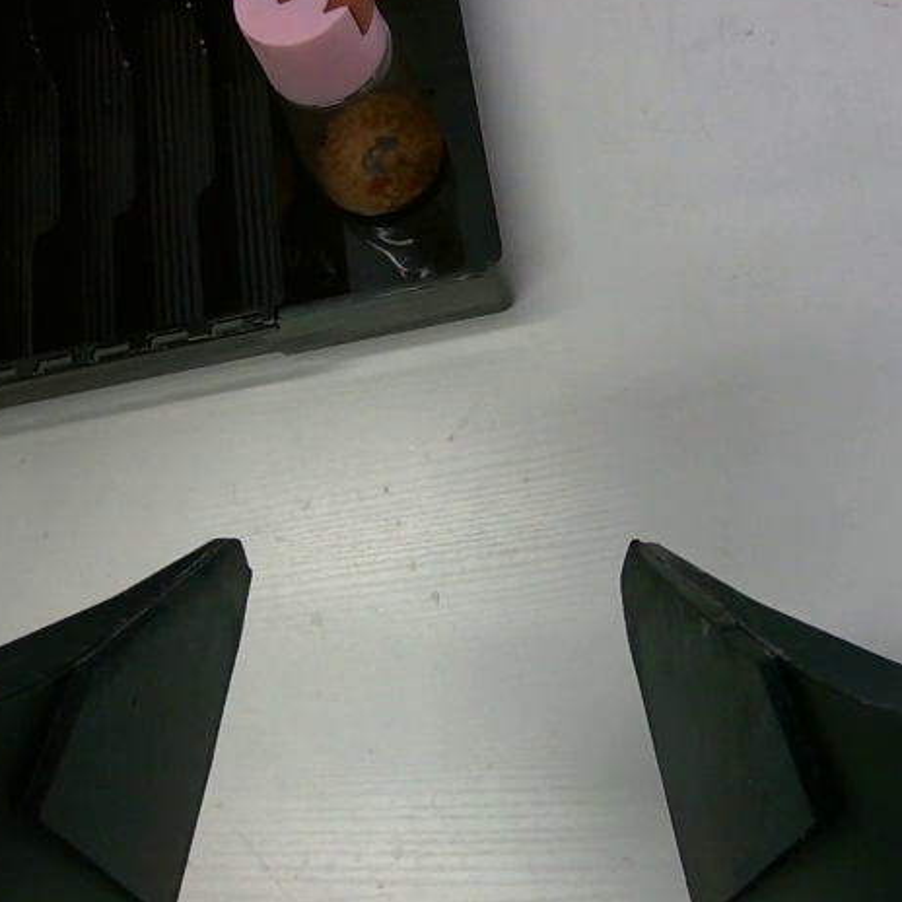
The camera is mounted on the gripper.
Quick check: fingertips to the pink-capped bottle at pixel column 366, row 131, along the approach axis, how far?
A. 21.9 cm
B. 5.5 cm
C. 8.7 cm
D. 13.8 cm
A
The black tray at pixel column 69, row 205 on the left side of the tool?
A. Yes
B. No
A
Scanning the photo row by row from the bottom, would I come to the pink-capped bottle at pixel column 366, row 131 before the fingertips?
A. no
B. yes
A
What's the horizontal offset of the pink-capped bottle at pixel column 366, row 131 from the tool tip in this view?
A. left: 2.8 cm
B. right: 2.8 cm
A
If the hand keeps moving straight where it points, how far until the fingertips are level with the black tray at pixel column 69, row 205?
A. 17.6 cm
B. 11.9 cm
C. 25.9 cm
C
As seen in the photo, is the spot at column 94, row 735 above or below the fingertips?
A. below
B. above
A
